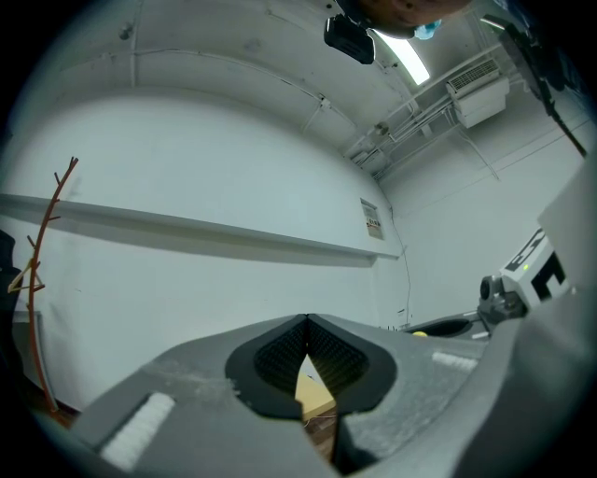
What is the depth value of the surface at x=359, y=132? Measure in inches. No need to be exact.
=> 61 inches
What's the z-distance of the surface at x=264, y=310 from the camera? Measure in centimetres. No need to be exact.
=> 84 centimetres
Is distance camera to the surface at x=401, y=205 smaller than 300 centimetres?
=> Yes
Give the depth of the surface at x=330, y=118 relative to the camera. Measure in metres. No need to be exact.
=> 1.39 metres
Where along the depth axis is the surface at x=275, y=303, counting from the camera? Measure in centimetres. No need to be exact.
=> 90 centimetres
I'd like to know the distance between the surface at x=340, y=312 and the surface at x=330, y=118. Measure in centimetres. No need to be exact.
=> 217 centimetres
